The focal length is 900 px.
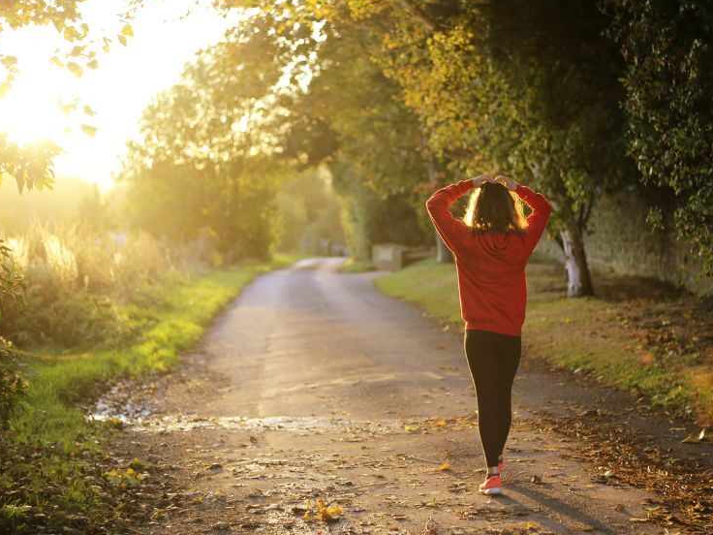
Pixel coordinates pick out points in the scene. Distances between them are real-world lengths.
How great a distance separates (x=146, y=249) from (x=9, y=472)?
21.1 metres

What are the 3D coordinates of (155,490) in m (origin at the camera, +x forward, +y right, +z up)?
(7.16, -1.58, -1.76)

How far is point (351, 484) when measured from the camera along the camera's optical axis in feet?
23.1

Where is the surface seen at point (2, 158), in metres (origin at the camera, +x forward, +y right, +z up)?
(5.64, -2.20, 0.68)

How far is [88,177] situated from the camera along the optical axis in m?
53.0

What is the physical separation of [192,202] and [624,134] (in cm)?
3873

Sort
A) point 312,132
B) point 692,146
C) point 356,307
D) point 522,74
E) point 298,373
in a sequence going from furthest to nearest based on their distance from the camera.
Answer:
1. point 312,132
2. point 356,307
3. point 522,74
4. point 298,373
5. point 692,146

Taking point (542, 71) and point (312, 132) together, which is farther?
point (312, 132)

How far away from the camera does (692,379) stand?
1036cm

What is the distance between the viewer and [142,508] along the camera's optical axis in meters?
6.68

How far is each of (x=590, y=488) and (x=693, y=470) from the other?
116cm

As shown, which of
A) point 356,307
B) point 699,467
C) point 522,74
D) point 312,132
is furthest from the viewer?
point 312,132

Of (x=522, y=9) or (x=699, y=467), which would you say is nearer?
(x=699, y=467)

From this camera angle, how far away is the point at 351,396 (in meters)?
11.2

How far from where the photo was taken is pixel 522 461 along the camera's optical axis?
7545mm

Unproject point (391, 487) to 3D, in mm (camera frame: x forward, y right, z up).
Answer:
(6908, 272, -1680)

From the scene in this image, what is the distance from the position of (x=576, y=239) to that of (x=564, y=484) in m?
12.8

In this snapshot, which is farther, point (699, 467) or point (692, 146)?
point (692, 146)

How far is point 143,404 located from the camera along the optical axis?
445 inches

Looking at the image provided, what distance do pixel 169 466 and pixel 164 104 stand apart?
3964cm

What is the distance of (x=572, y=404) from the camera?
10.3 metres

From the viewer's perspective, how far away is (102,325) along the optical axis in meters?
15.5

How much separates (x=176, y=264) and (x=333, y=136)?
10.2m
